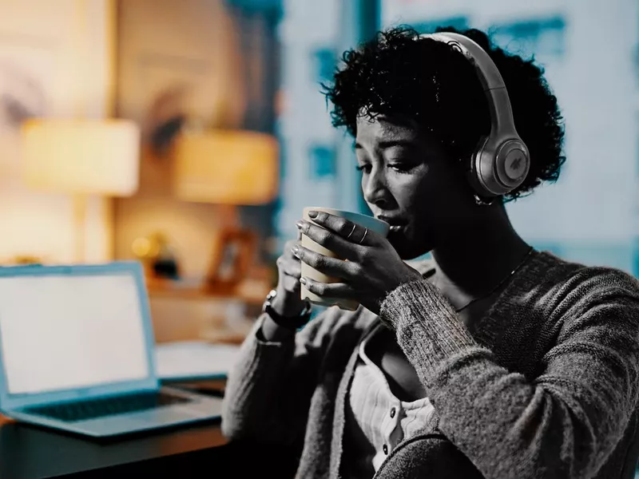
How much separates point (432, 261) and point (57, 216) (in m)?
2.24

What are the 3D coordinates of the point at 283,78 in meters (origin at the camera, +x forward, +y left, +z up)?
(3.67, 0.17, 0.75)

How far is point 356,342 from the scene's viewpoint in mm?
1210

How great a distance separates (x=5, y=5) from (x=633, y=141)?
87.0 inches

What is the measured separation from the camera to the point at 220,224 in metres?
3.56

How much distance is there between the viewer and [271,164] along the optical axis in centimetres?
320

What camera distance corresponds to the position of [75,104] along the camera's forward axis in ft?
10.2

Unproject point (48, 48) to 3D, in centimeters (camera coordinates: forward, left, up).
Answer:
(300, 104, 73)

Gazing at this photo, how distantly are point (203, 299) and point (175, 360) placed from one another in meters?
1.14

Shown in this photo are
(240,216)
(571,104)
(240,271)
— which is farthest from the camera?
(240,216)

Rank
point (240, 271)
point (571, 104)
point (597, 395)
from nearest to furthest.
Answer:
point (597, 395) < point (571, 104) < point (240, 271)

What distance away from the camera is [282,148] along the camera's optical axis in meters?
3.67

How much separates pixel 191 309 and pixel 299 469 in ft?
6.55

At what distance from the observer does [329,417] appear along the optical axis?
1154 mm

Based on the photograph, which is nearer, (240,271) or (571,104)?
(571,104)

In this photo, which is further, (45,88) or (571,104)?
(45,88)

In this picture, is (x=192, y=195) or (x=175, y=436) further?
(x=192, y=195)

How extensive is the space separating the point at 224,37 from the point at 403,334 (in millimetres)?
2869

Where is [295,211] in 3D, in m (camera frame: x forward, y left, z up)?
(3.62, 0.11, 0.13)

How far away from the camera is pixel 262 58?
363 centimetres

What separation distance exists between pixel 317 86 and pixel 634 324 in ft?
1.92

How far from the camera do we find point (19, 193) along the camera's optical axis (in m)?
2.97

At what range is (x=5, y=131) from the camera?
2.87 m
